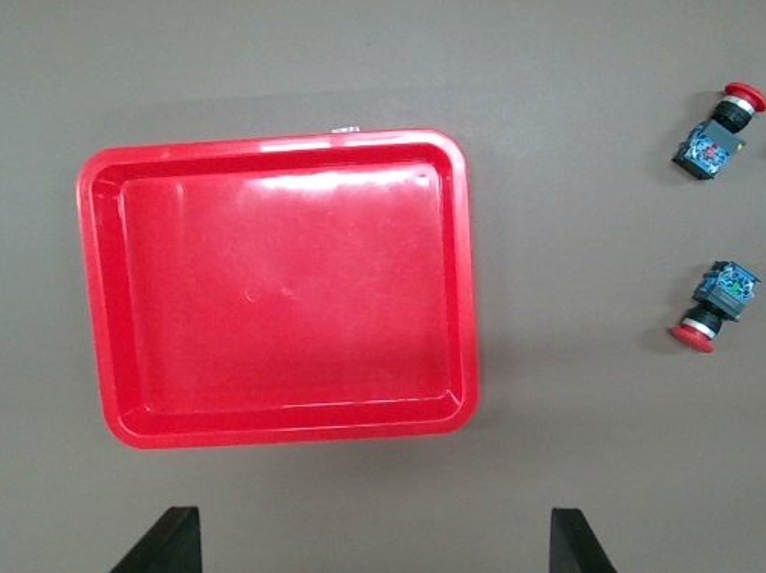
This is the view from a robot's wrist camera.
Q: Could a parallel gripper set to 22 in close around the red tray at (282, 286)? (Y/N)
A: Y
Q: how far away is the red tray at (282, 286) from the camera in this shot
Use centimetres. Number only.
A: 53.2
